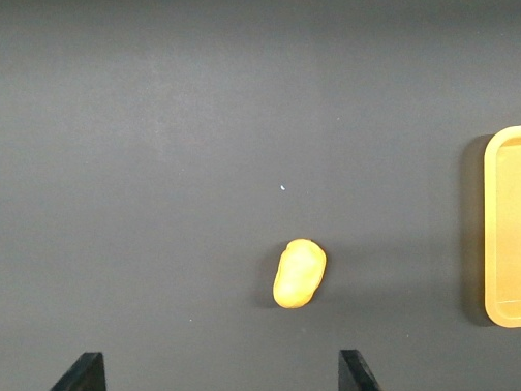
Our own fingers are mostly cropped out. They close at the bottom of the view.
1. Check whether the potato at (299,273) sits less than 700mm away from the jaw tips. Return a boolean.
True
